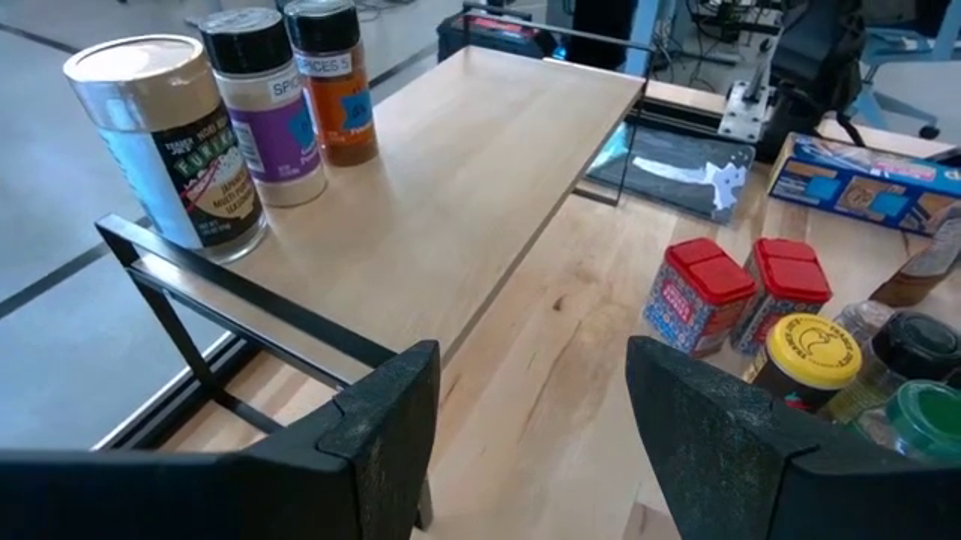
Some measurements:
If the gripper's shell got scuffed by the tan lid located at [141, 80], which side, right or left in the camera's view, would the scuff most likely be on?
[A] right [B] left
[B] left
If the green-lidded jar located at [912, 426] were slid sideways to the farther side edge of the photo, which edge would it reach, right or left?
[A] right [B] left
[B] left
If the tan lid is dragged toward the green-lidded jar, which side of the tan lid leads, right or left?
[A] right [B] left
[A] right
